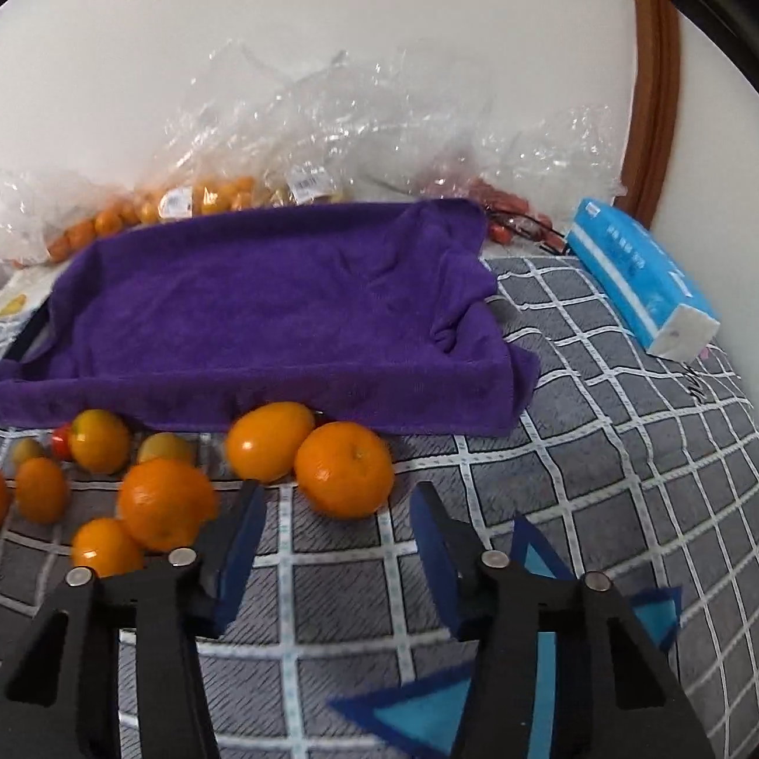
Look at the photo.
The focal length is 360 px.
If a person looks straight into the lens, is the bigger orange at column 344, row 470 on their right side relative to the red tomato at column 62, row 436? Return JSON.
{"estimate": "no"}
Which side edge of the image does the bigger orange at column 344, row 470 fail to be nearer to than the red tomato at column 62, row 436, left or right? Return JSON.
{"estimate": "left"}
